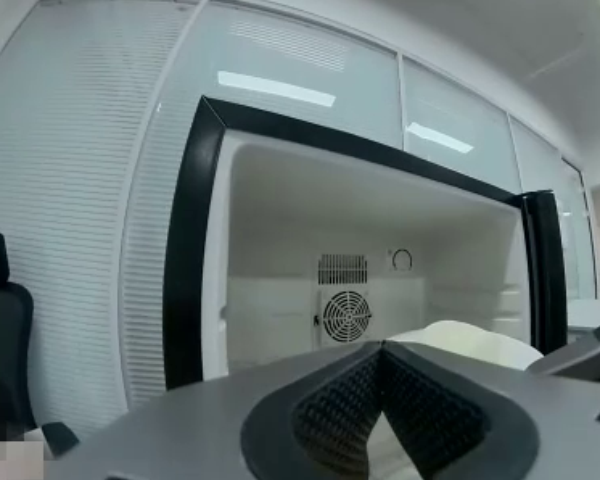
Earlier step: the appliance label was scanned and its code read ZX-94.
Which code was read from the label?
The code read from the label was ZX-94.
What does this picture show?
A gripper's dark, textured fingers are in front of an open, white-lined compartment with a black frame, in a room with frosted glass partitions.
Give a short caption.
Gripper facing an open white-lined compartment
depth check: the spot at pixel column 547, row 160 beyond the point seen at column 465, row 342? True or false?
true
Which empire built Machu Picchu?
The Inca Empire built Machu Picchu.
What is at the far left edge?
It is part of a black chair.
